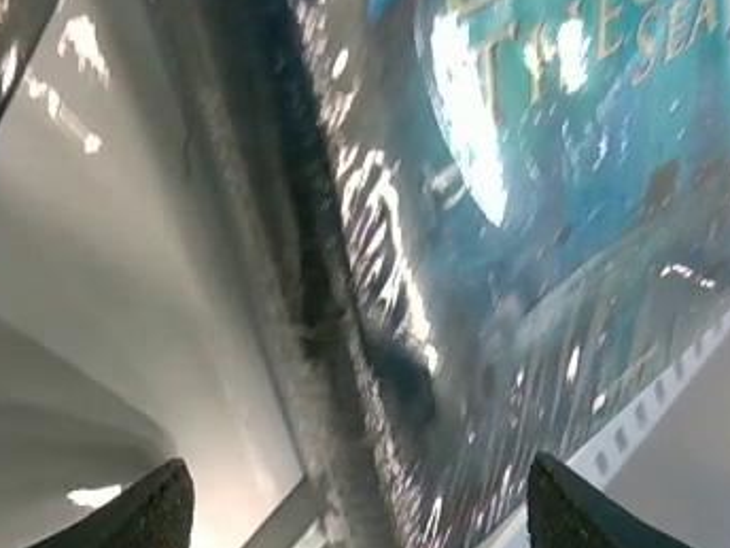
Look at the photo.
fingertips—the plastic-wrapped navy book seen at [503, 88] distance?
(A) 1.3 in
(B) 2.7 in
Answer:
B
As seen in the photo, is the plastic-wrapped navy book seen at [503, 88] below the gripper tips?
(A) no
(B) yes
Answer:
A
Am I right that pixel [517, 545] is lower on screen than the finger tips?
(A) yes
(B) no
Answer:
A
